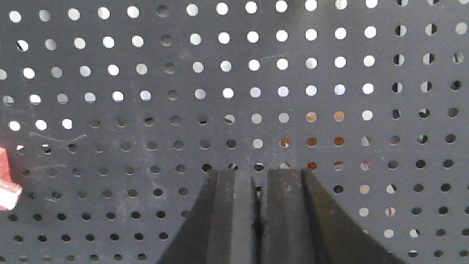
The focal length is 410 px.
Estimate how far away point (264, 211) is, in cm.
9.5
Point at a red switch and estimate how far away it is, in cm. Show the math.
Location: (6, 191)
Endpoints: (7, 158), (7, 209)
Size in pixels = 209 - 158 = 51 px
Actual size ~ 3.0 cm
Distance = focal length * actual size / size in pixels = 410 * 3.0 / 51 = 24.1 cm
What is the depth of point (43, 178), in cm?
26.2
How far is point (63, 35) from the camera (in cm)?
23.3
